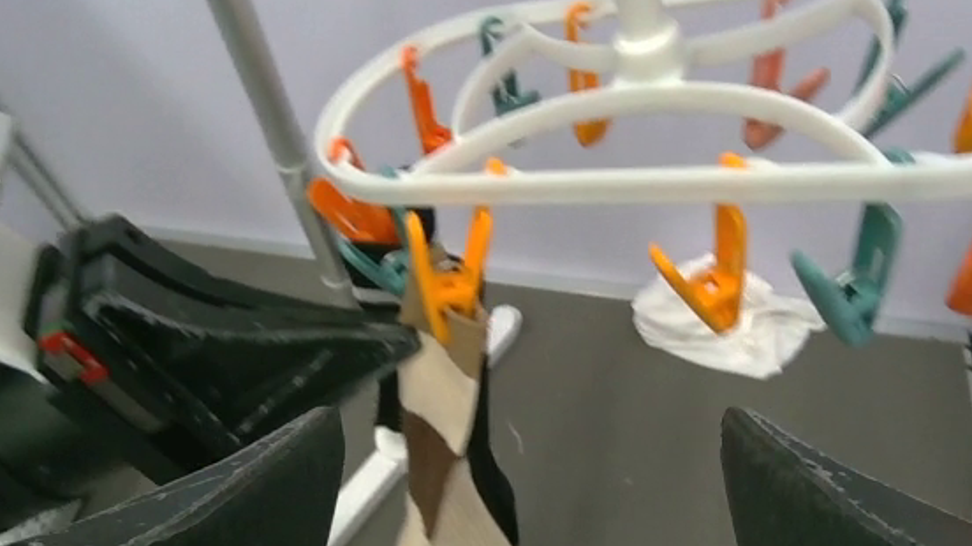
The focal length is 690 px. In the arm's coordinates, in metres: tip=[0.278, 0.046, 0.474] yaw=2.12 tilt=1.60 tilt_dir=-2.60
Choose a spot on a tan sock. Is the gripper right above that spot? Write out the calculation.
Tan sock: at (453, 543)
Spot straight below the gripper: below the image
Error right in the image ≈ -0.062 m
Error up in the image ≈ 0.084 m
Image right, in the arm's axes = (cos(yaw), sin(yaw)) = (cos(2.12), sin(2.12)) = (-0.522, 0.853)
Image up, in the arm's axes = (-sin(yaw), cos(yaw)) = (-0.853, -0.522)
Move = error right × image right + error up × image up = -0.062 × (-0.522, 0.853) + 0.084 × (-0.853, -0.522) = (-0.039, -0.097) m
Goal = tip + move = (0.278, 0.046) + (-0.039, -0.097) = (0.239, -0.051) m
Length of the move = √((-0.039)² + (-0.097)²) = 0.105 m
Lined up (within 0.02 m)? 0.105 ≥ 0.02, so no
